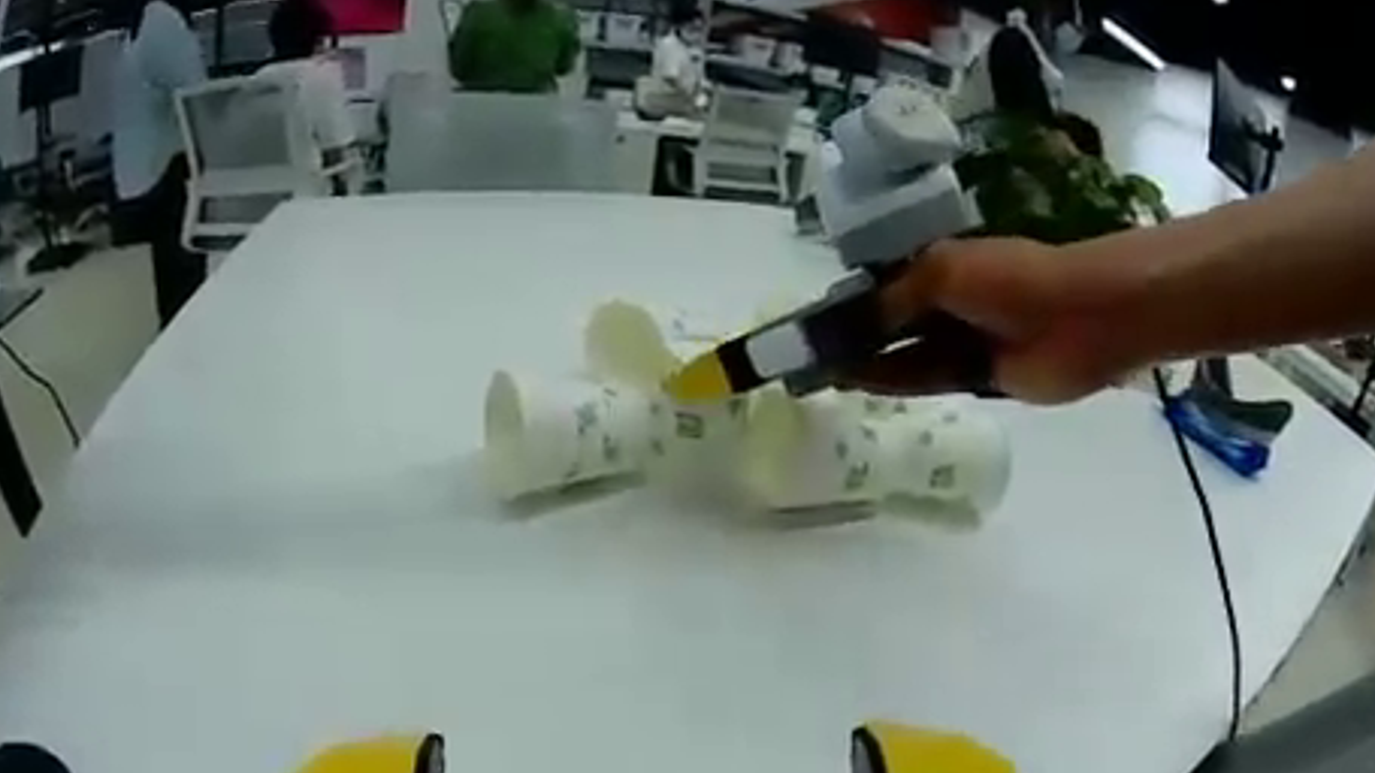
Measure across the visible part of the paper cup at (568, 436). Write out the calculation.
True size ≈ 5.7 cm
Endpoints: (568, 384), (568, 487)
Apparent size = 487 − 384 = 103 px
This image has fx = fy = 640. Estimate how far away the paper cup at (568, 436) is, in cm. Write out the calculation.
Depth = focal length × true size / apparent size = 640 × 5.7 / 103 = 35.4 cm
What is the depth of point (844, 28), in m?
3.43
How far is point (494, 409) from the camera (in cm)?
38.2
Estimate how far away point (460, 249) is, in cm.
77.2
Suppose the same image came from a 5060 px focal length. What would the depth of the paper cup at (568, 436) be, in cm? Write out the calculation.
Depth = focal length × true size / apparent size = 5060 × 5.7 / 103 = 280.0 cm
